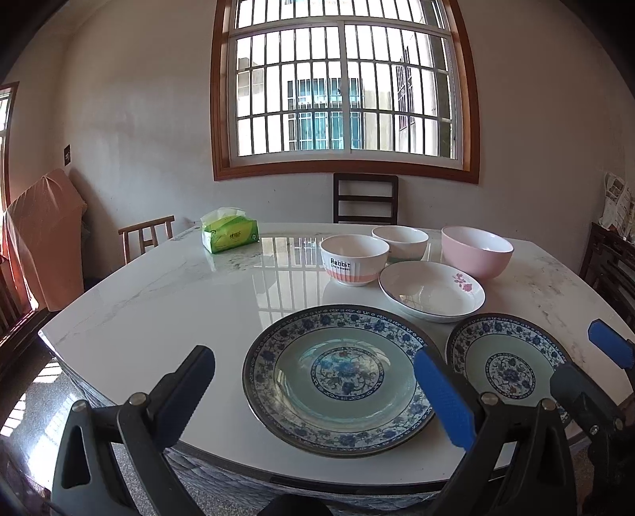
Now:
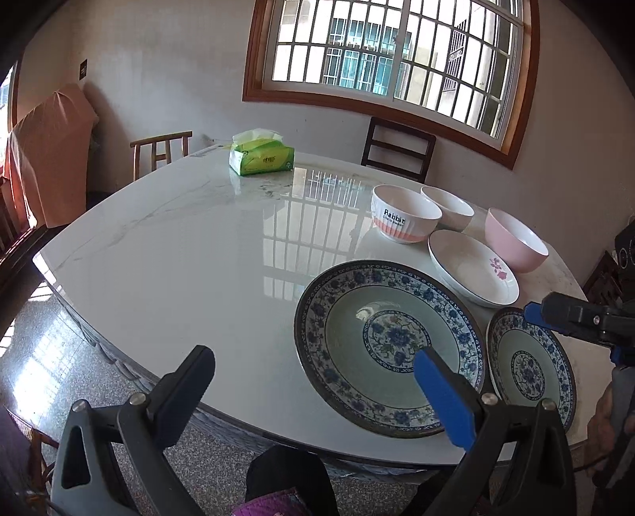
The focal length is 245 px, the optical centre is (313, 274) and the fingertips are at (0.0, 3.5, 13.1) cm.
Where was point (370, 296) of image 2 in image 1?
[319, 338]
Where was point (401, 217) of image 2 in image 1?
[346, 262]
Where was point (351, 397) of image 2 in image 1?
[295, 425]
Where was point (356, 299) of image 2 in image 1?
[305, 343]
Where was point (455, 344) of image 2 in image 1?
[410, 365]
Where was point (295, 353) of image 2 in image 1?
[243, 390]
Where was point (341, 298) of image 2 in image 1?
[291, 344]
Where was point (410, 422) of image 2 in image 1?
[355, 443]
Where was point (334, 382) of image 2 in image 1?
[279, 413]
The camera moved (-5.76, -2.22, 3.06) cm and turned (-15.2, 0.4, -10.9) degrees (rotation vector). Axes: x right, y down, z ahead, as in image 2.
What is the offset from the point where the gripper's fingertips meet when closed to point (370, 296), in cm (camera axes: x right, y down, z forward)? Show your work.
In image 1: (319, 338)
Lens distortion: small
Corrected for the turn = (319, 338) rotated by (15.2, -0.4, 10.9) degrees = (311, 272)
Parallax in x = 311 - 370 = -59 px
Pixels from centre = 311 - 313 = -2 px
Depth = (focal length * move right - pixels from centre * move ahead) / parallax = (245 * (-5.76) - (-2) * 3.06) / (-59) = (-1411.2 - (-6.12)) / (-59) = -1405.08 / (-59) = 23.8 cm
Right of the camera = (x - centre x) * depth / focal length = (370 - 313) * 23.8 / 245 = 5.5 cm
Down from the camera = (y - centre y) * depth / focal length = (296 - 274) * 23.8 / 245 = 2.1 cm
From the fingertips = (right, down, depth) - fingertips = (5.5, 2.1, 23.8) - (0.0, 3.5, 13.1) = (5.5, -1.4, 10.7) cm
Is that point where the fingertips would close? no
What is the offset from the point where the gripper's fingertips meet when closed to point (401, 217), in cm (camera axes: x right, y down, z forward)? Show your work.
In image 1: (346, 262)
Lens distortion: too large to triangulate
Estimated depth: about 28.7 cm
Right of the camera: about 11.0 cm
Down from the camera: about -7.1 cm
From the fingertips = (right, down, depth) - fingertips = (11.0, -7.1, 28.7) - (0.0, 3.5, 13.1) = (11.0, -10.6, 15.6) cm
Is that point where the fingertips would close? no
